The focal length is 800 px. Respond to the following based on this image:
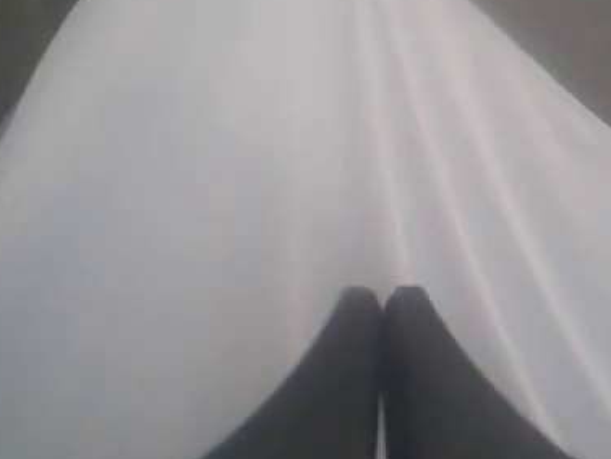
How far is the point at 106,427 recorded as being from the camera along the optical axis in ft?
3.140

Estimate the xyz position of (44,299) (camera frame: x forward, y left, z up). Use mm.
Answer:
(930, 284, -74)

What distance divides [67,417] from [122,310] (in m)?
0.127

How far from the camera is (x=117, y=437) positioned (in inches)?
37.84

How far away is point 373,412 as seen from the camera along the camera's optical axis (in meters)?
0.087

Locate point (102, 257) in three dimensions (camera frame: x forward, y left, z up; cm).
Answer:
(92.8, 22.3, -2.9)

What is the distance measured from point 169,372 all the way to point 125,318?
7.9 centimetres

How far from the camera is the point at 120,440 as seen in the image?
0.963m

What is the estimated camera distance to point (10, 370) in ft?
3.114

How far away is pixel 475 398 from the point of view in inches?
3.36

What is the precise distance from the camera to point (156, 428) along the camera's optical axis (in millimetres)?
964

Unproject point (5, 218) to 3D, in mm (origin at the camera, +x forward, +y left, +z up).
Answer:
(917, 324, 15)

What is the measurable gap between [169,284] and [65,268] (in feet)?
0.372

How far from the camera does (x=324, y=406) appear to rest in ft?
0.273

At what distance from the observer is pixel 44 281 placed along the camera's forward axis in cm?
93.0

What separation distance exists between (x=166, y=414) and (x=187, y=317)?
115 millimetres
